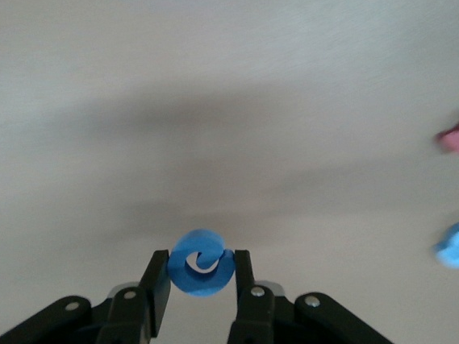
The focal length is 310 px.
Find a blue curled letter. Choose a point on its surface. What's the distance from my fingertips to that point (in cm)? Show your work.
Where the fingertips would meet: at (201, 265), depth: about 16.4 cm
Blue curled letter: at (205, 242), depth: about 14.5 cm
Ahead = object depth - fingertip depth = 14.5 - 16.4 = -1.9 cm
Right of the fingertips: about 0.3 cm
Down from the fingertips: about -1.7 cm
Straight-line distance = sqrt(ahead^2 + right^2 + down^2) = sqrt((-1.9)^2 + 0.3^2 + (-1.7)^2) = 2.6 cm
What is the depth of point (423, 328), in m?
0.23
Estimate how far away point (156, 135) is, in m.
0.21
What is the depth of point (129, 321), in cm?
9.5
